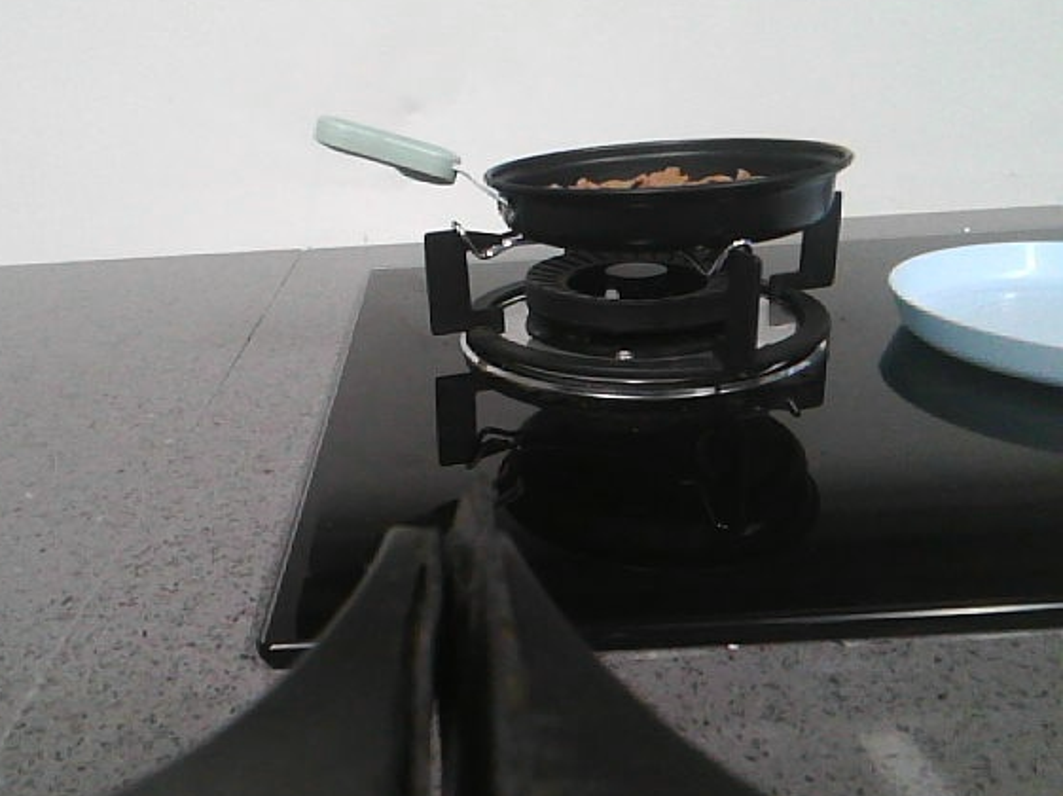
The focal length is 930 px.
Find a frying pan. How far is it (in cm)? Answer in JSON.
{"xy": [787, 194], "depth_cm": 38.2}
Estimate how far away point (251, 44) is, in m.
0.675
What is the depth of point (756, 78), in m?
0.693
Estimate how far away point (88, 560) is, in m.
0.311
